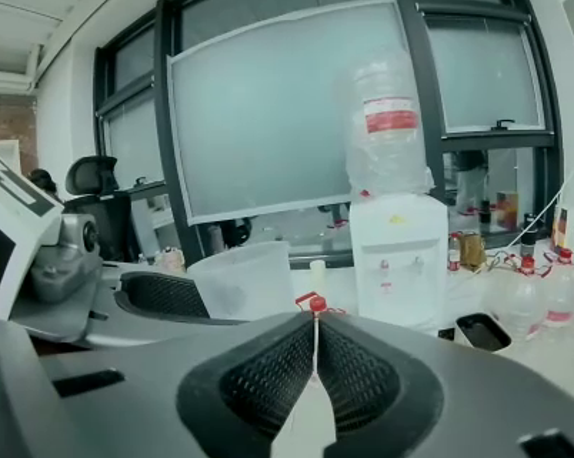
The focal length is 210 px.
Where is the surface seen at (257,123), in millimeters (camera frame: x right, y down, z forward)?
(-189, -630, 1220)

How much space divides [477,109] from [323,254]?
1.30 metres

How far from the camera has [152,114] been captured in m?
1.42

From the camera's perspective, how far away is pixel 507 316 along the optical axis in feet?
2.03

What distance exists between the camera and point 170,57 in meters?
1.25

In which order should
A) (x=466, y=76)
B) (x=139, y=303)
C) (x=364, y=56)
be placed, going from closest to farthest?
(x=139, y=303) < (x=364, y=56) < (x=466, y=76)

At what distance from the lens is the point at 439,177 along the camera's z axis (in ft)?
3.08

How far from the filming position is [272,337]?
0.266ft

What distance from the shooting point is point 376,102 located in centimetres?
51.9

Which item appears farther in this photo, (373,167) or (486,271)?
(486,271)

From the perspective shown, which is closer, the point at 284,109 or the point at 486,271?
the point at 486,271

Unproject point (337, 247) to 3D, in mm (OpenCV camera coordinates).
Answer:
(337, 128, 1422)

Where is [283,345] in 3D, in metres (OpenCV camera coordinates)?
(-0.002, 0.047, 0.082)

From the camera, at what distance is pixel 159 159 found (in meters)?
1.49

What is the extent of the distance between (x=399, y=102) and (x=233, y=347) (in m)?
0.68

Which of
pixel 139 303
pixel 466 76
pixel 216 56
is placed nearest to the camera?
pixel 139 303

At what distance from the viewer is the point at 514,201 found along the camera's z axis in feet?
3.49

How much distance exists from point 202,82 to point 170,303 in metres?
1.59

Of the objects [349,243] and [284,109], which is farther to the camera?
[349,243]

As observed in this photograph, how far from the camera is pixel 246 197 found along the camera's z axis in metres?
1.38

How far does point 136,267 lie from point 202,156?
143.1 cm

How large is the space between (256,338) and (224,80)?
1.54 meters

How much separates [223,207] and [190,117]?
66.4 centimetres
